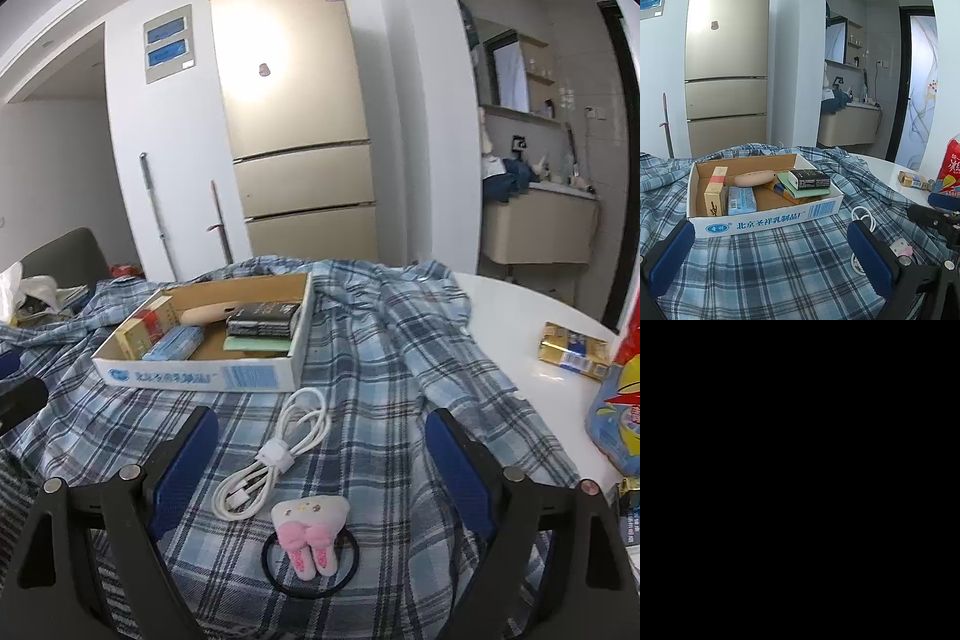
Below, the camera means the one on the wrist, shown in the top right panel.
Query: Camera distance of the washbasin counter at (849, 125)? [cm]
Result: 165.5
Query: The tall gold fridge at (726, 65) to the washbasin counter at (849, 125), how far? [cm]
Result: 117.3
Query: Is the tall gold fridge at (726, 65) more than 40 centimetres from where the picture was taken?
Result: yes
Query: What's the distance to the spot at pixel (889, 231) from the camera position? [cm]
Result: 26.0
Query: What's the camera's distance to the spot at pixel (678, 174)? [cm]
Result: 33.1
Query: What's the straight distance from the spot at pixel (816, 271) over to the spot at pixel (678, 174)? [cm]
Result: 33.3
